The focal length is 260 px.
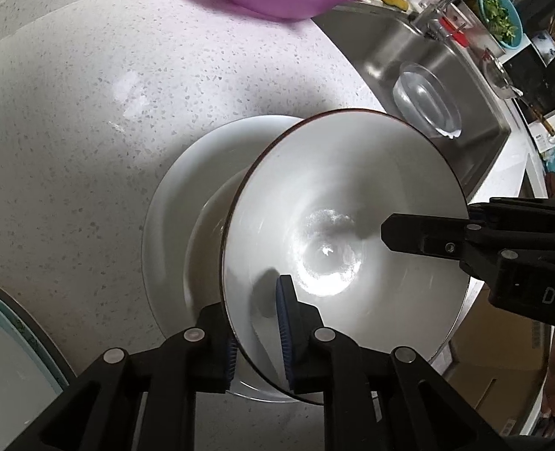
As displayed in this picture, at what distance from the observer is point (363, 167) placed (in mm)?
120

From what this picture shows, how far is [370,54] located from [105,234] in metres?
0.651

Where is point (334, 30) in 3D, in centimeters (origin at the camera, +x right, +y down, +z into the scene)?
(10.9, -34.9, 37.8)

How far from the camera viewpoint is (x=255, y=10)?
0.629ft

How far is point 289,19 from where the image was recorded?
0.677 ft

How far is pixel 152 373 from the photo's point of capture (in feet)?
0.198

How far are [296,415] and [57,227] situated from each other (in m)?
0.178

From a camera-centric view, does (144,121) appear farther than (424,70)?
No

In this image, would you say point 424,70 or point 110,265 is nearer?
point 110,265

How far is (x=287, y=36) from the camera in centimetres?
19.7

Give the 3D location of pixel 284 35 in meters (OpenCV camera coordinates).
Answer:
(0.009, -0.172, 0.197)

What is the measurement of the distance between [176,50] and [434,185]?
7.60 inches

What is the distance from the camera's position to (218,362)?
68 mm

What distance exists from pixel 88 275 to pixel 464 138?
3.163 ft

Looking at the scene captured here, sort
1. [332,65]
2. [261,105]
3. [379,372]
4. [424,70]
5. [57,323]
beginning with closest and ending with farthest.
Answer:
1. [379,372]
2. [57,323]
3. [261,105]
4. [332,65]
5. [424,70]

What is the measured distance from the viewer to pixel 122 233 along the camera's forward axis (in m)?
0.122

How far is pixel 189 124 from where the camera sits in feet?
0.483
